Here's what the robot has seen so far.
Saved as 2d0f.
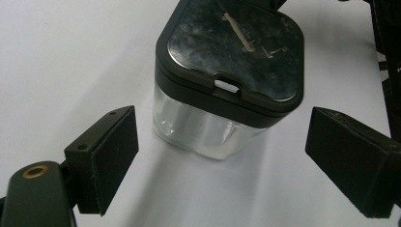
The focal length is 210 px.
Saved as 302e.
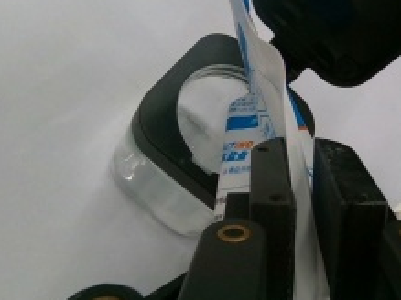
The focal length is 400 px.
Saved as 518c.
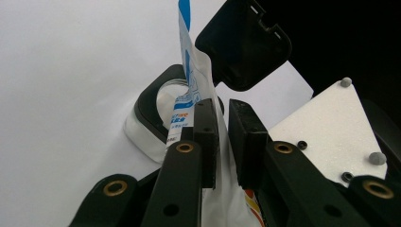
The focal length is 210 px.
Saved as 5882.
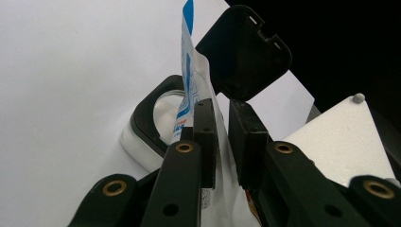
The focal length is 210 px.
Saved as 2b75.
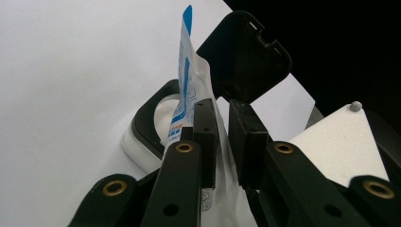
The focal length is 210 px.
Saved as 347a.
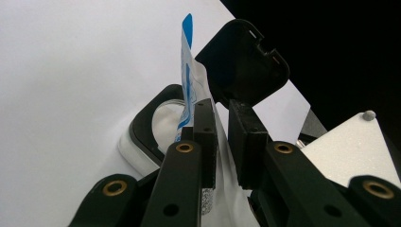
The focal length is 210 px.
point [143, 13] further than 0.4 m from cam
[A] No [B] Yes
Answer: [A]
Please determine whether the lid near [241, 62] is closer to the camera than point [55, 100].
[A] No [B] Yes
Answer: [B]
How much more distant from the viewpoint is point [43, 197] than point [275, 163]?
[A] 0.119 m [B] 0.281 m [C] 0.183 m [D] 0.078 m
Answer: [A]
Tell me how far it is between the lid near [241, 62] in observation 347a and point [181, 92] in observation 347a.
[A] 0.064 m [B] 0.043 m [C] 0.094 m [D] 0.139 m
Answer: [A]
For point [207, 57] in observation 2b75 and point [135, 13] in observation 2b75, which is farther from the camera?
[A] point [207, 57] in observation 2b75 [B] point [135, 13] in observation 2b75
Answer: [B]
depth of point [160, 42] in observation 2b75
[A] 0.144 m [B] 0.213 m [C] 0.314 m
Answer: [C]
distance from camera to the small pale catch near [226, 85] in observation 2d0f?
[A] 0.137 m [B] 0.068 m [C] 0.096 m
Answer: [C]
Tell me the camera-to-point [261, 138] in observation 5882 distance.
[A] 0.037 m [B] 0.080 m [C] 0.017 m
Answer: [B]
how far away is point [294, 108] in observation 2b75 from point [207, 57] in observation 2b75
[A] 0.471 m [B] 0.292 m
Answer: [B]
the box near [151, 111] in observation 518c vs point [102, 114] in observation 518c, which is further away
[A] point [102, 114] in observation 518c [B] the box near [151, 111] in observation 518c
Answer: [A]
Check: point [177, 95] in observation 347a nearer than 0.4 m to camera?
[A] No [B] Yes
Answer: [B]
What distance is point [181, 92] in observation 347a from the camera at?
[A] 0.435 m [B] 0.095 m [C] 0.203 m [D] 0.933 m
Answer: [C]
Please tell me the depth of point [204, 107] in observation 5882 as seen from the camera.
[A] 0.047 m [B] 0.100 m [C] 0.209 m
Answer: [B]
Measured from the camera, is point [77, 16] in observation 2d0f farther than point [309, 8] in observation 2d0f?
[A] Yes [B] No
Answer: [B]
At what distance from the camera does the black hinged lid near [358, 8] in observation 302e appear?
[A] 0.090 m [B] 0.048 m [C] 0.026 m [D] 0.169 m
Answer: [D]
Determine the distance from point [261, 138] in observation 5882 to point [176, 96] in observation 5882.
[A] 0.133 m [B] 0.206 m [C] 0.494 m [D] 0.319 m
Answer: [A]
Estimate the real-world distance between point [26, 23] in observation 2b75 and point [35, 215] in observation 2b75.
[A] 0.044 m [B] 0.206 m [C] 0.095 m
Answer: [B]
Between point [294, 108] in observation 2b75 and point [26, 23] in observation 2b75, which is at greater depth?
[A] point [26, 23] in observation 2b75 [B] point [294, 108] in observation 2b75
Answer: [B]
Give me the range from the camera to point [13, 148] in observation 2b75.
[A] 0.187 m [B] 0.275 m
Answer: [A]
